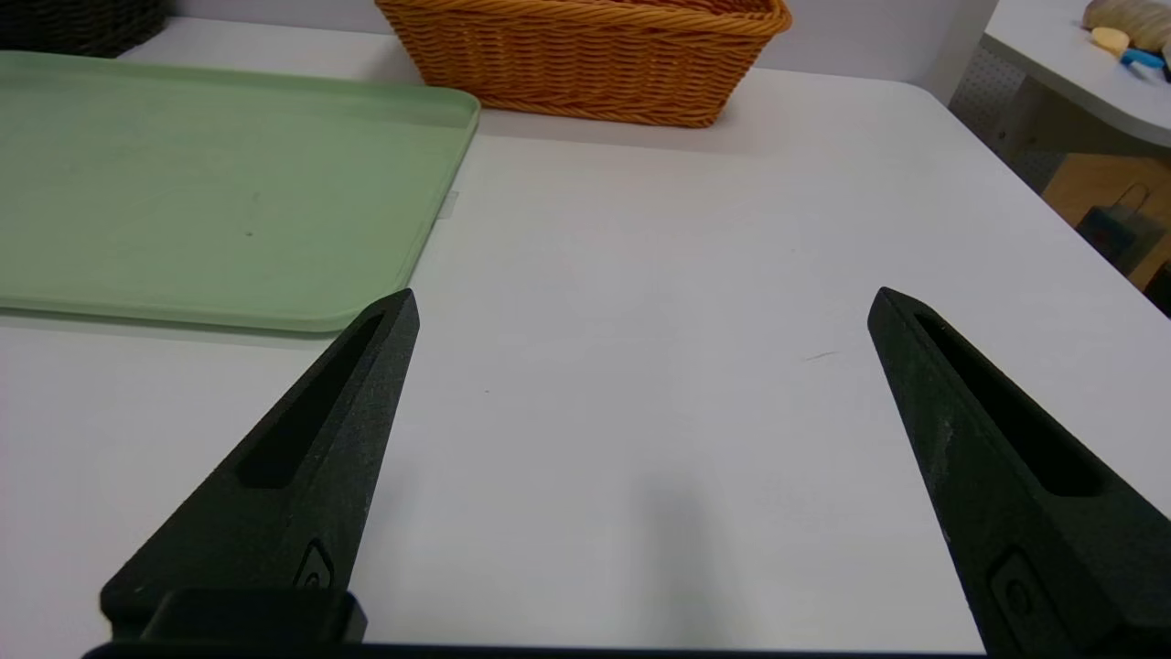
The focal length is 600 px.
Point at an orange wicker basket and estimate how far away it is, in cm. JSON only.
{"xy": [619, 60], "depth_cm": 41.1}
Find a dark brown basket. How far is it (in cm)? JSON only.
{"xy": [95, 28], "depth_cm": 45.6}
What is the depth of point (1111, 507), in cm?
6.9
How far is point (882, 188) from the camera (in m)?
0.407
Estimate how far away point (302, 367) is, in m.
0.247
